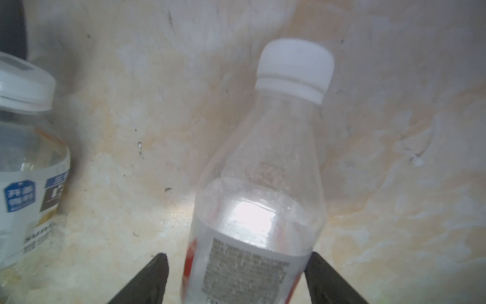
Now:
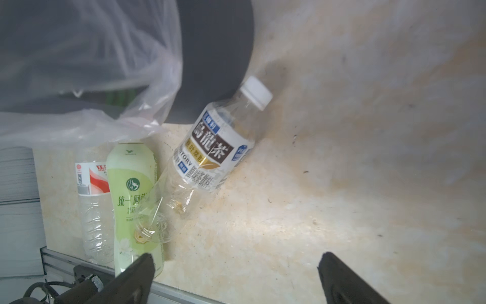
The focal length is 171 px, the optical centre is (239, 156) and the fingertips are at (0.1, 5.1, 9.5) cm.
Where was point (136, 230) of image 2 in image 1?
out of view
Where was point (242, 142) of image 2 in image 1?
[8, 179]
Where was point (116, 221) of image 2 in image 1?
out of view
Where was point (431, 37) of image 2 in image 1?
out of view
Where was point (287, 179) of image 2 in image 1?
[147, 202]
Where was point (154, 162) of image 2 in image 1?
out of view
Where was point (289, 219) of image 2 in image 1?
[166, 249]
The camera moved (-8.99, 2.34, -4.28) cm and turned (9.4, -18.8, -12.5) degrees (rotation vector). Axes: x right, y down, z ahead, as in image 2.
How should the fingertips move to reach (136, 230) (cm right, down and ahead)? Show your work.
Same point in image 1: out of view, so can't triangulate
Depth by eye ≈ 22.2 cm
Right of the camera ≈ -13.5 cm
Down from the camera ≈ 8.9 cm
From the fingertips = (right, down, depth) − fingertips = (-13.5, 8.9, 22.2) − (0.1, 5.1, 9.5) = (-13.6, 3.8, 12.7) cm
Between the fingers? no
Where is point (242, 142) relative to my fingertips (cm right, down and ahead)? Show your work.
Same point in image 1: (8, 179)
Lens distortion: small
With the camera's turn undone = (8, 179) rotated by (-9.4, 18.8, 12.5) degrees = (117, 165)
Parallax in x = 117 − 242 = -125 px
Pixels from centre = 117 − 239 = -122 px
Depth = (focal length × move right − pixels from centre × move ahead) ÷ parallax = (171 × (-8.99) − (-122) × (-4.28)) ÷ (-125) = (-1537.29 − 522.16) ÷ (-125) = -2059.45 ÷ (-125) = 16.5 cm
Right of the camera = (x − centre x) × depth ÷ focal length = (242 − 239) × 16.5 ÷ 171 = 0.3 cm
Down from the camera = (y − centre y) × depth ÷ focal length = (142 − 156) × 16.5 ÷ 171 = -1.4 cm
From the fingertips = (right, down, depth) − fingertips = (0.3, -1.4, 16.5) − (0.1, 5.1, 9.5) = (0.2, -6.5, 7.0) cm
Between the fingers? no
